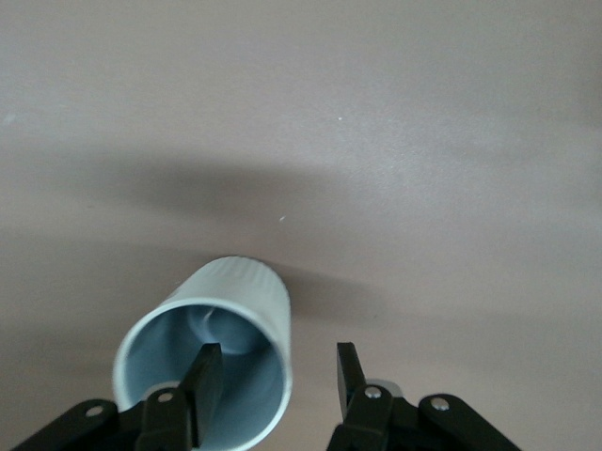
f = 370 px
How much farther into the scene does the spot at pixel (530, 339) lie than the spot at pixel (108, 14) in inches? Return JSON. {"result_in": 1.4}
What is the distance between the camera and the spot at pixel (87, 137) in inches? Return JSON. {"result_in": 9.4}
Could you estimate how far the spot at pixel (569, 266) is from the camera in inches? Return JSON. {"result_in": 9.9}
